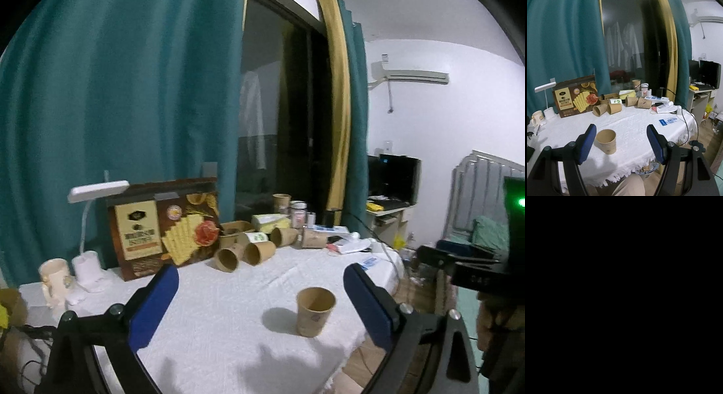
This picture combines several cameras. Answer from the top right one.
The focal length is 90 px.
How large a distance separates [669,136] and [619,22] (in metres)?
1.68

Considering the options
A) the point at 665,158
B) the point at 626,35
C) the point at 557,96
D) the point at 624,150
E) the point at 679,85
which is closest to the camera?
the point at 665,158

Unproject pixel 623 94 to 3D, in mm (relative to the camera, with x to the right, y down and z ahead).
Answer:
(-11, -27, 702)

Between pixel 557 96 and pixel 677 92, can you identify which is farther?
pixel 677 92

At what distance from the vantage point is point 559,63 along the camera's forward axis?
0.54 m

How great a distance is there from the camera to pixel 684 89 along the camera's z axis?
0.96 metres

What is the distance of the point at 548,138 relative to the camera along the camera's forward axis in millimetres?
361

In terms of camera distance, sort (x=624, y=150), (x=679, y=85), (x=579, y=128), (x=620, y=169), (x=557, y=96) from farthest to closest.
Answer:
(x=679, y=85)
(x=557, y=96)
(x=579, y=128)
(x=624, y=150)
(x=620, y=169)

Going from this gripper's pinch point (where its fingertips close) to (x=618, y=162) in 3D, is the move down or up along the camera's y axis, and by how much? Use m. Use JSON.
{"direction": "down", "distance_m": 0.194}

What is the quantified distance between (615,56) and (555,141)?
53.64 inches

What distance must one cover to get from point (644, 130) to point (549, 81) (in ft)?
2.52

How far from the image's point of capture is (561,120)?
0.54 meters

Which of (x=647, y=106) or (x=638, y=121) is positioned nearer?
(x=638, y=121)

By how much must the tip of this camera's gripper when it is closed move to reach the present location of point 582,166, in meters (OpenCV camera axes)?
(-0.152, 0.215, 0.121)

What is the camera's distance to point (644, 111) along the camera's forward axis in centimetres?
59.6

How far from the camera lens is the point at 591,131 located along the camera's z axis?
101 mm

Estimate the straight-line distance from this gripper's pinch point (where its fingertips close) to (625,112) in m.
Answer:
0.48

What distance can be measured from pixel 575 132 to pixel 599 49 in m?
0.58

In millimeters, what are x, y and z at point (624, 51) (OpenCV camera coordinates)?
(5, -783, 1406)

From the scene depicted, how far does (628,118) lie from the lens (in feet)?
1.80

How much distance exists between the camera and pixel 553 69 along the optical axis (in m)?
0.54

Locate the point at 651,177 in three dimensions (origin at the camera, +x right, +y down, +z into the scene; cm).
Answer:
(29.4, 82.4, 67.2)

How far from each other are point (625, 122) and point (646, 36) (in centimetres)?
126.9

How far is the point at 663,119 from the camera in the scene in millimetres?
490

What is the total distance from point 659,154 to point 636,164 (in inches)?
12.03

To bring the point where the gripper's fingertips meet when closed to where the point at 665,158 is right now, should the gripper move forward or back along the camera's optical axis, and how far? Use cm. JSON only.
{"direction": "back", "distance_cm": 6.6}
